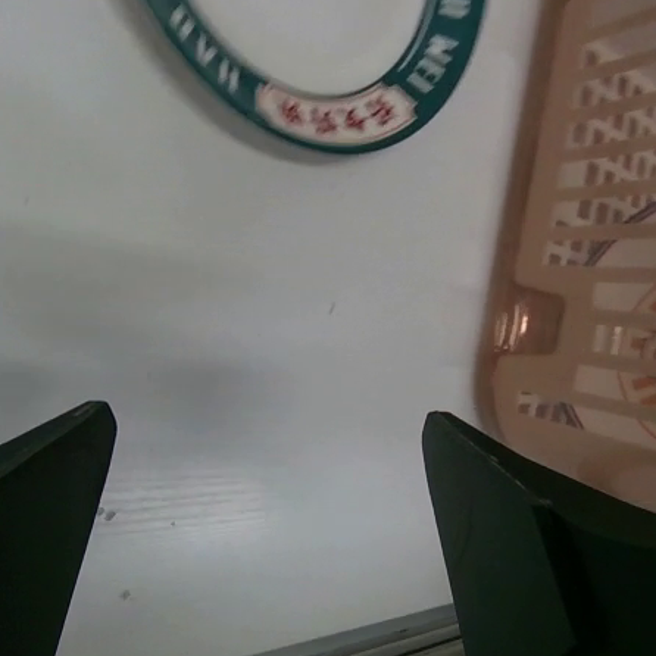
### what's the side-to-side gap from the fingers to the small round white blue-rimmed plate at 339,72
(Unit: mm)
For the small round white blue-rimmed plate at 339,72: 28 millimetres to the right.

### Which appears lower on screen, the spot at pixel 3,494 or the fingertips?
The spot at pixel 3,494 is lower in the 2D image.

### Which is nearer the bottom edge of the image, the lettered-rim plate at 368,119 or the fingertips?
The fingertips are nearer the bottom of the image than the lettered-rim plate at 368,119.

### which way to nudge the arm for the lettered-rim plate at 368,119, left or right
Right, I think.

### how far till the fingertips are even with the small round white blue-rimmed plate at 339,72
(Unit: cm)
Something like 18.5 centimetres.

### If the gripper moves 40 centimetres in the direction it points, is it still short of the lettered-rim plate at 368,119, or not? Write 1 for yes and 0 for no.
0

